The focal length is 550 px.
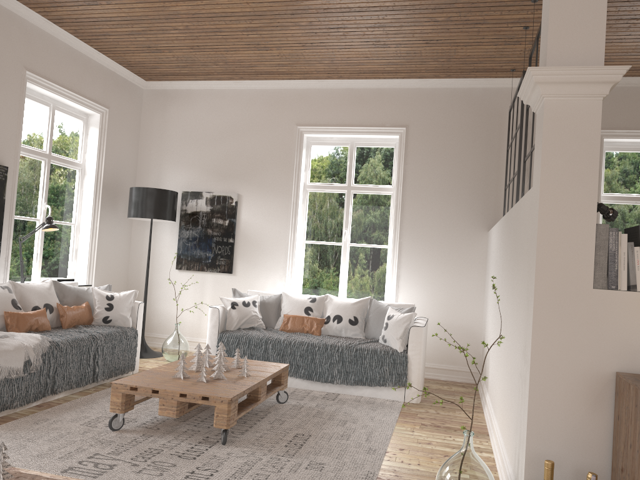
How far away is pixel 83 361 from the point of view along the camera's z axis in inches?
165

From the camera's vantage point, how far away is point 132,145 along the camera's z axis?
6457mm

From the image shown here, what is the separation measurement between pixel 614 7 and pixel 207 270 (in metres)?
4.56

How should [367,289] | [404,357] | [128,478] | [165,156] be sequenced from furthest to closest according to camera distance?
[165,156] > [367,289] > [404,357] > [128,478]

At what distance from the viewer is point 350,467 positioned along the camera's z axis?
119 inches

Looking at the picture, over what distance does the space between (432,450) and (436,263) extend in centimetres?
260

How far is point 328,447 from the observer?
10.9ft

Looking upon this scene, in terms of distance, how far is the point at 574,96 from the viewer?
7.72ft

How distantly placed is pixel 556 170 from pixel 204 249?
4577 millimetres

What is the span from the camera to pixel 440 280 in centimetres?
571

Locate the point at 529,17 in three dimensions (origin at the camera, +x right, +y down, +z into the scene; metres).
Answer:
(1.61, -1.71, 4.26)

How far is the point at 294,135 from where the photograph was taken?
6.16 m

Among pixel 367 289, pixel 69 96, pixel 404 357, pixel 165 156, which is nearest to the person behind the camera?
pixel 404 357

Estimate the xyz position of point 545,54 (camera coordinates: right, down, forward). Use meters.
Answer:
(0.99, -0.81, 2.43)

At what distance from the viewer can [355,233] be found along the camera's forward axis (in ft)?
20.2

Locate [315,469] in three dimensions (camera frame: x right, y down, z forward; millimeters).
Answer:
(-22, 1228, 2971)

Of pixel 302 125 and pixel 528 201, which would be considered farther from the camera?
pixel 302 125

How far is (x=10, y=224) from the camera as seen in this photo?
187 inches

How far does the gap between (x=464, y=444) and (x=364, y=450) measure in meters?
0.93

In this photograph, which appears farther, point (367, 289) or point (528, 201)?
point (367, 289)

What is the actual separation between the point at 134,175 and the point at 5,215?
197 centimetres

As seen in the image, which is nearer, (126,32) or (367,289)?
(126,32)

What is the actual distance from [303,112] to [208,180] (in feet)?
4.39
